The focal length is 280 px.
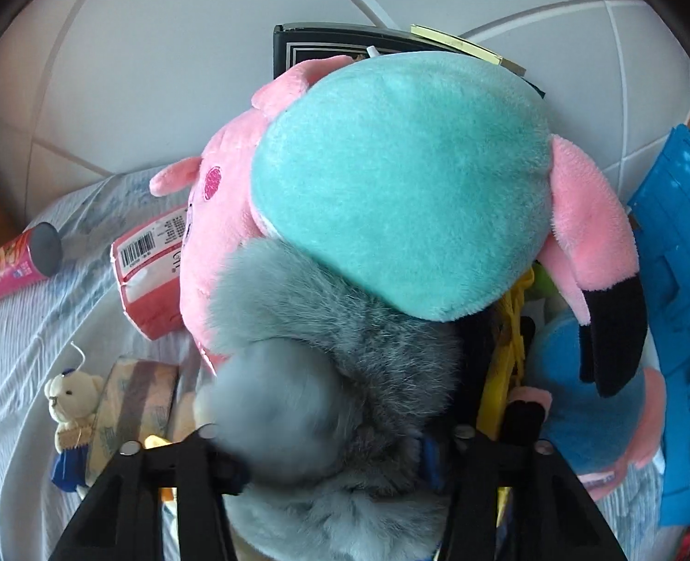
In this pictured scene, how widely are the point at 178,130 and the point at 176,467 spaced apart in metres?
0.41

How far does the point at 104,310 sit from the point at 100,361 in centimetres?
4.8

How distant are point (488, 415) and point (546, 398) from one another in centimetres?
2.7

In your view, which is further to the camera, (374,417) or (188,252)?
(188,252)

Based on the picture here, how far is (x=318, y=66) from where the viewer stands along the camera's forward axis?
0.258 feet

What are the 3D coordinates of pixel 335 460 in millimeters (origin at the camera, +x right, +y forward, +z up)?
(-2, 65, -48)

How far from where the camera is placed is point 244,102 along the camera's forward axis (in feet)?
0.99

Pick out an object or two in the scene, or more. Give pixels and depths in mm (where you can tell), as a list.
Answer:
- grey furry toy (343, 379): 72 mm
- small bear (70, 402)
- red can (15, 268)

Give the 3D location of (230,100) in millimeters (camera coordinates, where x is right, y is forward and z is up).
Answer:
(-145, 294, 236)

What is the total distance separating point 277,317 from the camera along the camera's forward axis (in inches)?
3.12

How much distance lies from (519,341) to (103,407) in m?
0.22

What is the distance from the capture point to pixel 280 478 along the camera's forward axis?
0.212 feet

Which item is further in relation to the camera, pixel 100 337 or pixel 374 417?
pixel 100 337

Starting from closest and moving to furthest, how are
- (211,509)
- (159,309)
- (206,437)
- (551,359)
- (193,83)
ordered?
1. (211,509)
2. (206,437)
3. (551,359)
4. (159,309)
5. (193,83)

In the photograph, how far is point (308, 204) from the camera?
7.1 centimetres

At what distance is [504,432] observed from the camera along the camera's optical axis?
0.259ft

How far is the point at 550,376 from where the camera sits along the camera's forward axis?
0.10 m

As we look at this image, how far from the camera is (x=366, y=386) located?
7.2 centimetres
